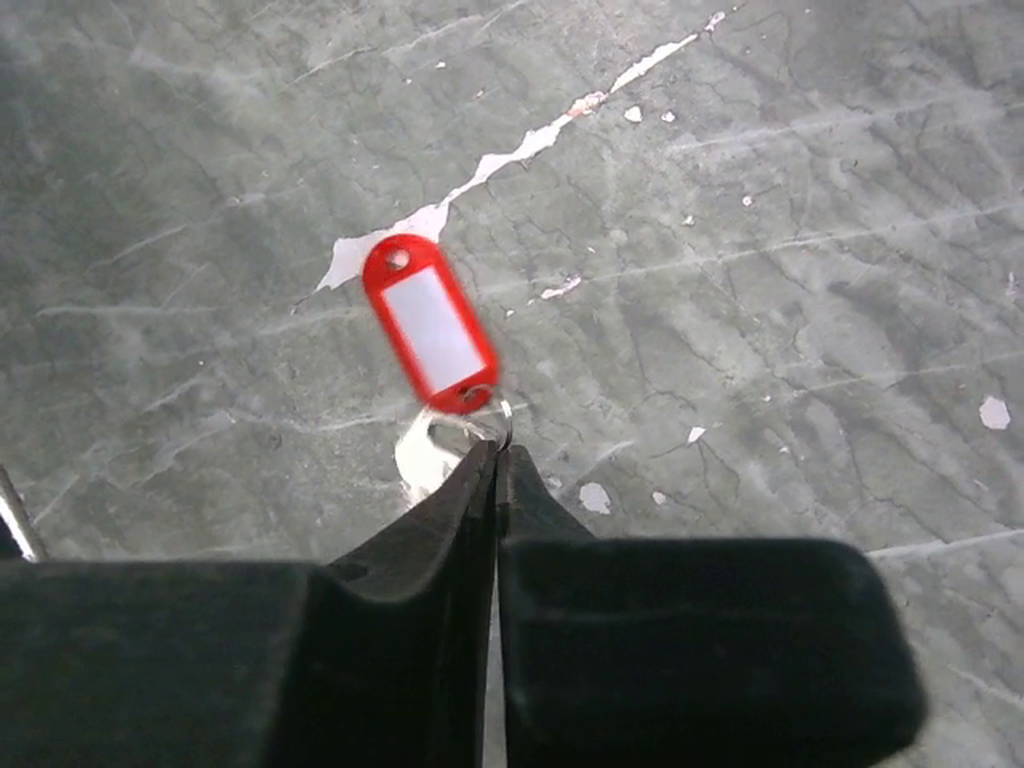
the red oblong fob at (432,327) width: 2 cm
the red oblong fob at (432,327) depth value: 16 cm
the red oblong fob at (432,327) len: 5 cm
